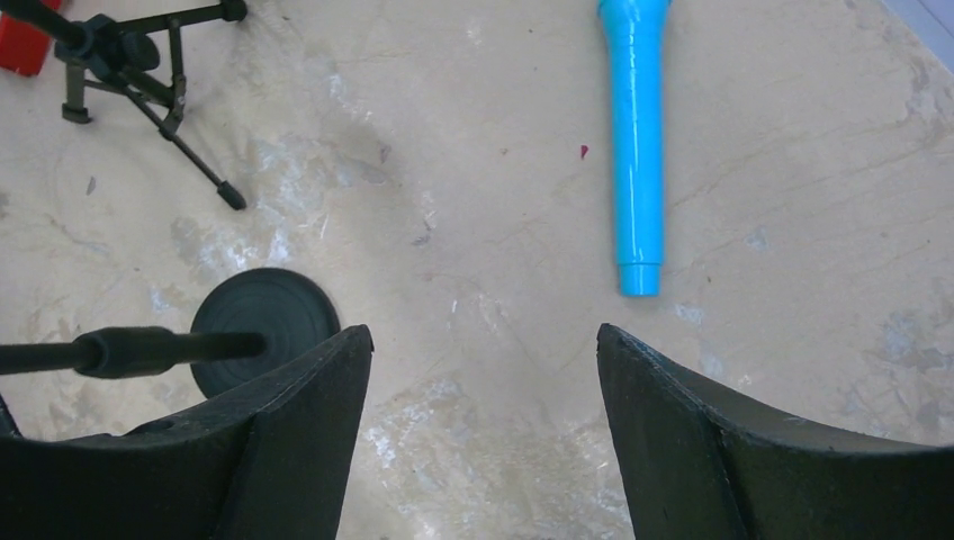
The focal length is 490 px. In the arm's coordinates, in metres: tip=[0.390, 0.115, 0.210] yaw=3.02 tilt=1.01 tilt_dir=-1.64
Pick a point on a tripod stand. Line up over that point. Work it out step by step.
Tripod stand: pixel (104, 45)
Going straight down, the gripper lands at: (503, 368)
Offset right in the image ≈ -0.236 m
Offset up in the image ≈ 0.189 m
Image right, in the arm's axes = (cos(yaw), sin(yaw)) = (cos(3.02), sin(3.02)) = (-0.993, 0.121)
Image up, in the arm's axes = (-sin(yaw), cos(yaw)) = (-0.121, -0.993)
Move = offset right × image right + offset up × image up = -0.236 × (-0.993, 0.121) + 0.189 × (-0.121, -0.993) = (0.211, -0.216) m
New position = tip + move = (0.390, 0.115) + (0.211, -0.216) = (0.601, -0.101) m
Distance to move = √(0.211² + (-0.216)²) = 0.302 m
Already lined up (within 0.02 m)? 0.302 ≥ 0.02, so no
